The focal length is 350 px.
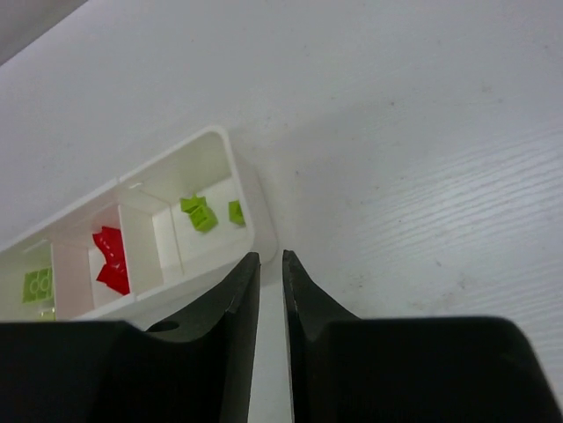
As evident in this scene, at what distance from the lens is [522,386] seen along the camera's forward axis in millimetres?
30

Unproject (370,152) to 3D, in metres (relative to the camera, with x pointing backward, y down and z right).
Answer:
(-0.256, -0.046, 0.064)

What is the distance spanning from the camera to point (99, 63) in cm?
41.4

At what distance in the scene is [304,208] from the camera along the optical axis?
26.8 centimetres

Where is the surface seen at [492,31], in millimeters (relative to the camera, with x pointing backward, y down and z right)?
(-238, -127, 145)

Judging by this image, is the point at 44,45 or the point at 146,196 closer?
the point at 146,196

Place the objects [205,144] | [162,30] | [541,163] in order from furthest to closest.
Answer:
[162,30] > [205,144] > [541,163]

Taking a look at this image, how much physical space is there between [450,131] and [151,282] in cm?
25.6

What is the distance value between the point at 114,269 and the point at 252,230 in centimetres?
16.4

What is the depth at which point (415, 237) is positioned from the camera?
0.760ft

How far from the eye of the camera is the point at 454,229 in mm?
223

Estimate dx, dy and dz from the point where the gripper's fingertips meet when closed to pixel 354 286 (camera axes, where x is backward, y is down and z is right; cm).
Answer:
(-9.2, 3.1, 5.4)

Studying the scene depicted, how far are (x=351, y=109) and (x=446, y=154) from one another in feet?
0.26

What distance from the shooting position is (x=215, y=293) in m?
0.10

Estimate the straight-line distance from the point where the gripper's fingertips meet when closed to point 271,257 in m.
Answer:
0.12

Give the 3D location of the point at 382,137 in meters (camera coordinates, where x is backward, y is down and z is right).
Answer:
(-0.255, -0.056, 0.073)

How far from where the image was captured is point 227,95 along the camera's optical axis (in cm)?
32.2

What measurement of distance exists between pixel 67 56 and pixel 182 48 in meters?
0.20

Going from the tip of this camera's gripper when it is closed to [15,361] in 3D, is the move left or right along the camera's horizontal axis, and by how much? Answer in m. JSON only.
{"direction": "left", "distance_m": 0.020}

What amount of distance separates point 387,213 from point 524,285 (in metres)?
0.09

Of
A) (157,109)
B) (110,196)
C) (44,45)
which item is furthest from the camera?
(44,45)

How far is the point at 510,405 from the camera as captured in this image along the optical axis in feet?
0.10

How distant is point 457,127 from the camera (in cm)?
23.5

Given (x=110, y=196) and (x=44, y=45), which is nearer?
(x=110, y=196)

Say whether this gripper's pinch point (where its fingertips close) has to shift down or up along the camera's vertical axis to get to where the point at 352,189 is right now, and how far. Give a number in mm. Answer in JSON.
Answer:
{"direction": "up", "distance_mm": 38}

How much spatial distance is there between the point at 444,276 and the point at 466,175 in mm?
67

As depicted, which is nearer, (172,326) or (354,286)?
(172,326)
